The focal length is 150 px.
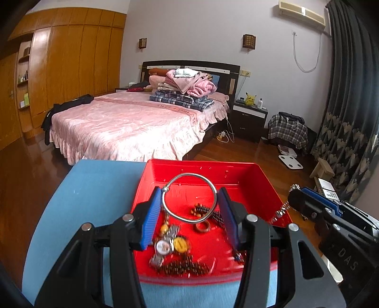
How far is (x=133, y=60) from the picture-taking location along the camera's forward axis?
2.59m

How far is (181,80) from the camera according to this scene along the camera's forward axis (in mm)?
1176

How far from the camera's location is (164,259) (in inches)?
6.91

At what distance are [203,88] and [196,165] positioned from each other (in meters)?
1.08

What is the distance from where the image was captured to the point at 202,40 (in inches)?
74.01

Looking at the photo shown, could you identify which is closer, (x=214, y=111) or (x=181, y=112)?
(x=181, y=112)

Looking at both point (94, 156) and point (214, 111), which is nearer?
point (94, 156)

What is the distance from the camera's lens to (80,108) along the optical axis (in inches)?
42.64

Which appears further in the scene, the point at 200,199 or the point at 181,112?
the point at 181,112

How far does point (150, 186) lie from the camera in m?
0.30

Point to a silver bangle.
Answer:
[189,198]

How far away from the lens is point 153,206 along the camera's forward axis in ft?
0.31

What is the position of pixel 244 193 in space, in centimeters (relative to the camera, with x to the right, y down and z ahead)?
(12.7, 9.0, 32.2)

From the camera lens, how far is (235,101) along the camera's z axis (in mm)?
1908

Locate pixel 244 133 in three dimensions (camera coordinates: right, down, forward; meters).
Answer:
(0.732, -0.307, 1.899)

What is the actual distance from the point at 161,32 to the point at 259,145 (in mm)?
2735

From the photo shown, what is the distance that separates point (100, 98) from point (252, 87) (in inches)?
85.65

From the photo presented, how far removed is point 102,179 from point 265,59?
2413 millimetres
